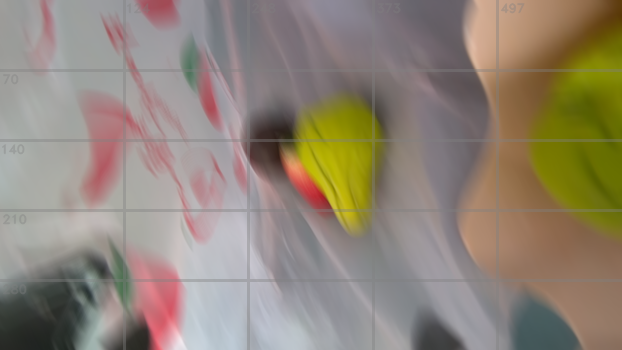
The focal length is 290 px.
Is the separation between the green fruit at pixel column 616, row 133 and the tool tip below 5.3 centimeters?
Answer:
no
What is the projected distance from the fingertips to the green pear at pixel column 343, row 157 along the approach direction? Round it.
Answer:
approx. 14 centimeters
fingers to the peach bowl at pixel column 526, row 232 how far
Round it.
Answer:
approx. 12 centimeters
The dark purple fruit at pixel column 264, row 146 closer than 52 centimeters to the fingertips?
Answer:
yes
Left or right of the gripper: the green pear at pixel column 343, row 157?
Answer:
right
